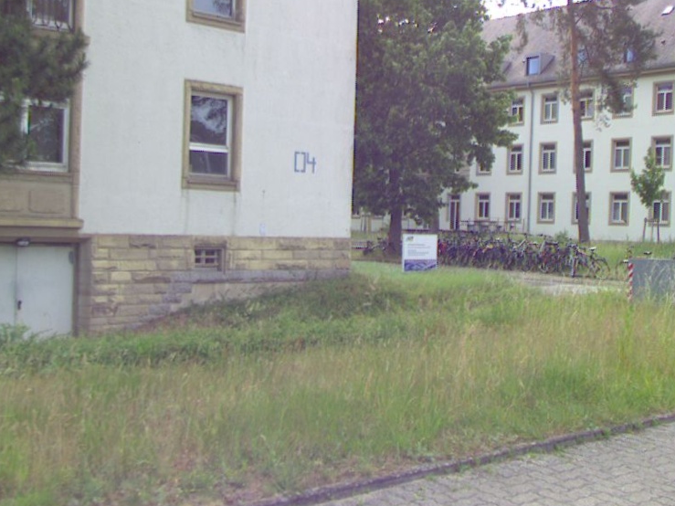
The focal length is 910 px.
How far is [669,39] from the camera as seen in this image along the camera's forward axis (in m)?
61.2

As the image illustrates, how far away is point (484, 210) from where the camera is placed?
70.6 m

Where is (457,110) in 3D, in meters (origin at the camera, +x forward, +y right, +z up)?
(33.75, 4.41, 5.12)

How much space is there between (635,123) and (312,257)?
147 ft

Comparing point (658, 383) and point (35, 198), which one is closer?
point (658, 383)

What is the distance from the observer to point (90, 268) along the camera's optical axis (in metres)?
18.0

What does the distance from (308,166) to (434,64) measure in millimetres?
14217

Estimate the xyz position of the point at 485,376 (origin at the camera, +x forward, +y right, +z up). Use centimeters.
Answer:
(686, 111, -89)

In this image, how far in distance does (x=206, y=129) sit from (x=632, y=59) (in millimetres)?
34072

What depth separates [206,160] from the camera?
23.3 metres

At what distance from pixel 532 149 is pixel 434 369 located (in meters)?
62.0

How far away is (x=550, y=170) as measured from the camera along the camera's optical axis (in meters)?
66.0

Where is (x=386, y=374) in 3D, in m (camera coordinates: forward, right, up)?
(6.89, 0.37, -0.89)

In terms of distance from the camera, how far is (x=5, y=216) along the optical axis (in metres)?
16.7

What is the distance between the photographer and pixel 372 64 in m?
37.1

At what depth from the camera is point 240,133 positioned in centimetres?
2016

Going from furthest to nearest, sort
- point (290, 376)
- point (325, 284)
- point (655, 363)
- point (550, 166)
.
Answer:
point (550, 166) > point (325, 284) > point (655, 363) > point (290, 376)

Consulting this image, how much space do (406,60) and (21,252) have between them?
19.7 metres

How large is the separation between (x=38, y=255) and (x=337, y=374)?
12360 millimetres

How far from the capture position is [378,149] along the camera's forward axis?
110 feet

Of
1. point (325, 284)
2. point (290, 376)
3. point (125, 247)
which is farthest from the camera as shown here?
point (325, 284)

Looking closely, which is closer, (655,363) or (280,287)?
(655,363)
